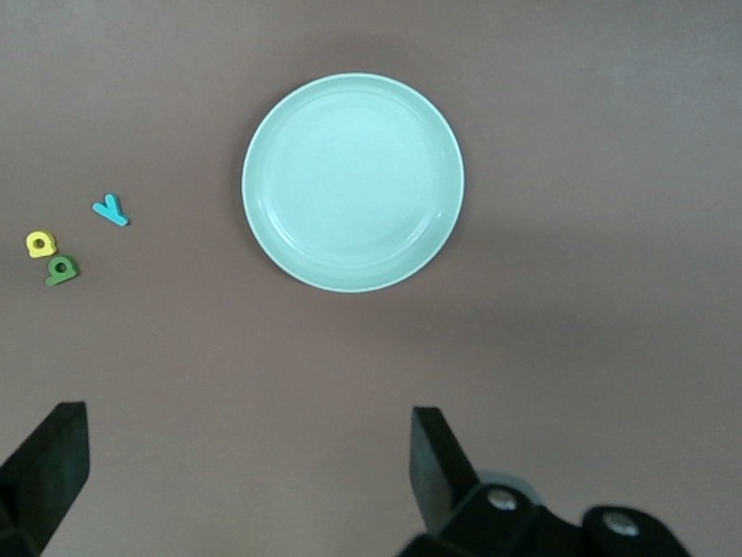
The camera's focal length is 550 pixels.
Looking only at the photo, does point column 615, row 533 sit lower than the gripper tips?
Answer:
Yes.
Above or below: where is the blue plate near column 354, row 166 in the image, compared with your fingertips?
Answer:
The blue plate near column 354, row 166 appears above the fingertips in the image.
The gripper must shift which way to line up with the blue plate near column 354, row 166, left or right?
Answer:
right
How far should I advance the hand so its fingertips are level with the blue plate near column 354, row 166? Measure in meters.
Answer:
0.355 m more.
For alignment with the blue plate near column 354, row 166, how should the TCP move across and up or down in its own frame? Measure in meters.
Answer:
Move 0.073 m right and 0.067 m up.
